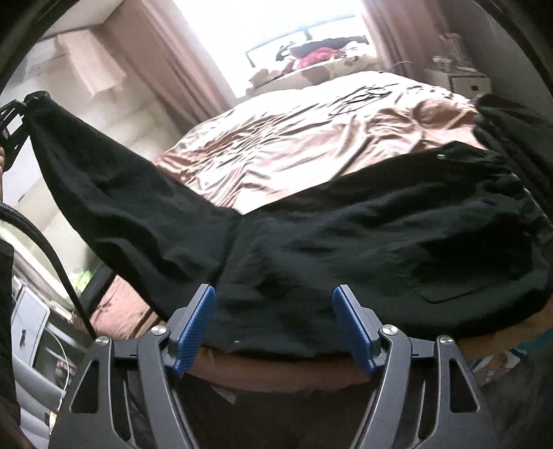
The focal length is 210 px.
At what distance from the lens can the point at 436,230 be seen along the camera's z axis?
6.70 inches

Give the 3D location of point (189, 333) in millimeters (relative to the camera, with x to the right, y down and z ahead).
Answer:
(-34, 40, 76)

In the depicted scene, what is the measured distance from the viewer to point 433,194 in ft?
0.661

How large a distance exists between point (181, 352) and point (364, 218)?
0.222m

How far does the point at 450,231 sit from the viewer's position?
157 mm

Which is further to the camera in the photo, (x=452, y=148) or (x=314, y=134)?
(x=314, y=134)

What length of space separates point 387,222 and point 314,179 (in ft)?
0.597

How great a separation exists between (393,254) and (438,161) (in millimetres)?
148

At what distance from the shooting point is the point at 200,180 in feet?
2.034

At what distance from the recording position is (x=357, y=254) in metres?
0.205

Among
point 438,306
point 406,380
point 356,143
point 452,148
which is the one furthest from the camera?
point 356,143

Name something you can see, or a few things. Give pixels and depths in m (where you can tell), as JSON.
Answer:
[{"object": "black pants", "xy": [346, 234], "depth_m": 0.231}, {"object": "black cable", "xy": [51, 255]}, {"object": "white nightstand", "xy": [470, 83]}, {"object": "bed", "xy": [294, 138], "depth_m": 0.523}]

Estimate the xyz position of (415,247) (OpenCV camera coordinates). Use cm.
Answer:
(13.0, 1.4, 17.1)

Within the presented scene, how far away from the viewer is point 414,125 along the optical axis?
0.347 meters

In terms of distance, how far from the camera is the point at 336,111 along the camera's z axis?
1.767 ft

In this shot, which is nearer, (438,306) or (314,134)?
(438,306)

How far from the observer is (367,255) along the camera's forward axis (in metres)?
0.197

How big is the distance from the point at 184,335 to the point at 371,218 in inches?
8.64
